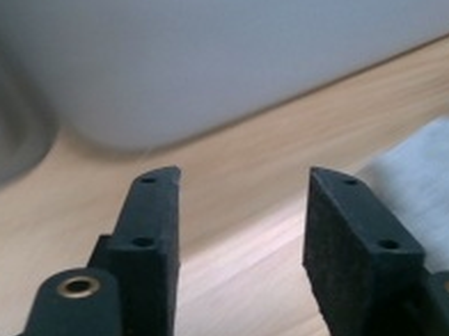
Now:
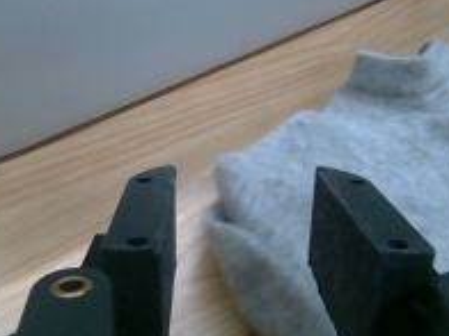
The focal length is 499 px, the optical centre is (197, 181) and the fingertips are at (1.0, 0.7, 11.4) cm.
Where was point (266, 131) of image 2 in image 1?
[404, 136]
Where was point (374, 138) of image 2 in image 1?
out of view
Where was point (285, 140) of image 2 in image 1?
[423, 145]
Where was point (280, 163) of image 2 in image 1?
[423, 166]
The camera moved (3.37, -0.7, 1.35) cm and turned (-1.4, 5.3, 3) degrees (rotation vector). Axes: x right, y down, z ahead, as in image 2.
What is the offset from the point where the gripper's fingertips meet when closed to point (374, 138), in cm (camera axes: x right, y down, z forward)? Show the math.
In image 1: out of view, so can't triangulate
Estimated depth ≈ 17.4 cm
Right of the camera = (x − centre x) × depth / focal length = (374 − 197) × 17.4 / 499 = 6.2 cm
Down from the camera = (y − centre y) × depth / focal length = (138 − 181) × 17.4 / 499 = -1.5 cm
Offset = (right, down, depth) − fingertips = (6.2, -1.5, 17.4) − (1.0, 0.7, 11.4) = (5.2, -2.2, 6.0) cm
Between the fingers? no
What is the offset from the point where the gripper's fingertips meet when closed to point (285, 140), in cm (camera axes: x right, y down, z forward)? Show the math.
In image 1: (423, 145)
Lens distortion: small
Without the rotation = (423, 145) rotated by (1.4, -5.3, -3) degrees = (368, 124)
Disparity in x = 368 − 285 = 83 px
Pixels from centre = 368 − 197 = 171 px
Depth = (focal length × move right − pixels from centre × move ahead) / disparity = (499 × 3.37 − 171 × 1.35) / 83 = (1681.63 − 230.85) / 83 = 1450.78 / 83 = 17.5 cm
Right of the camera = (x − centre x) × depth / focal length = (285 − 197) × 17.5 / 499 = 3.1 cm
Down from the camera = (y − centre y) × depth / focal length = (140 − 181) × 17.5 / 499 = -1.4 cm
Offset = (right, down, depth) − fingertips = (3.1, -1.4, 17.5) − (1.0, 0.7, 11.4) = (2.1, -2.1, 6.1) cm
Between the fingers? no
